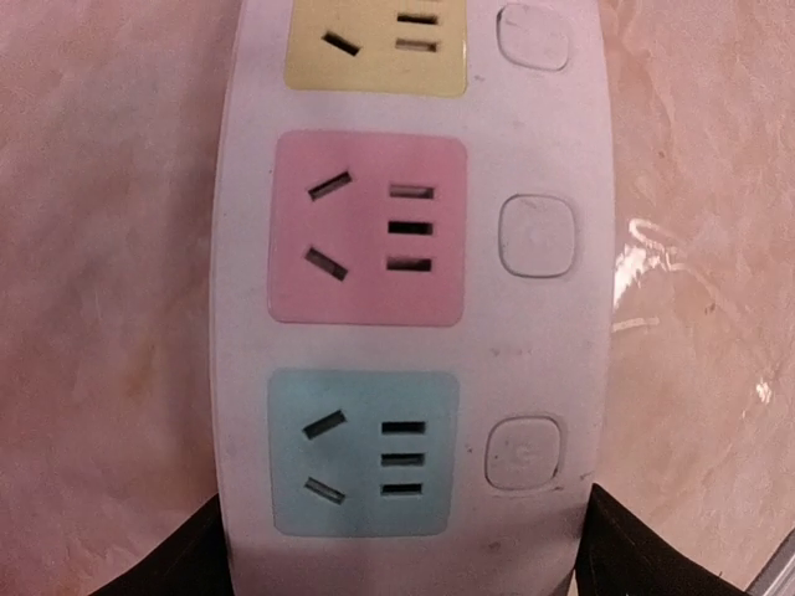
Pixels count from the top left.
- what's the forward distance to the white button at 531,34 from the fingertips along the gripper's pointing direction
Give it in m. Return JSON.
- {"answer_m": 0.022}
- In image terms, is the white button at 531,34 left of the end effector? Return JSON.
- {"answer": false}
